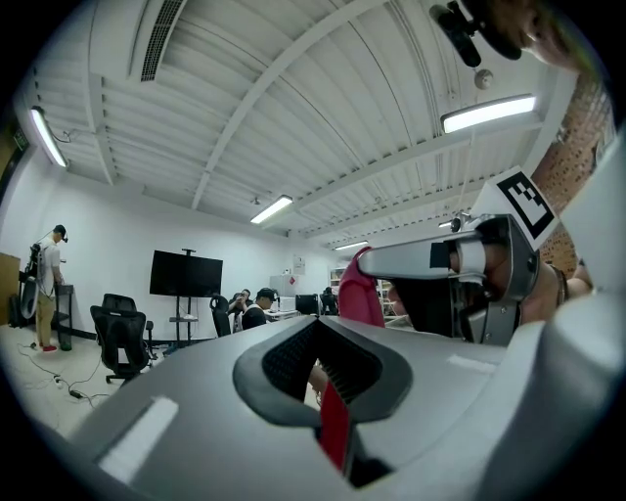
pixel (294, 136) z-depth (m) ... 1.8
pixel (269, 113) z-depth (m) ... 1.5
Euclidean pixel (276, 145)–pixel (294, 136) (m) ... 0.3
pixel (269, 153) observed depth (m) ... 2.0
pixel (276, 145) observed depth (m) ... 1.9
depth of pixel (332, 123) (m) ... 1.6
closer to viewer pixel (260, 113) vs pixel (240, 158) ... pixel (260, 113)
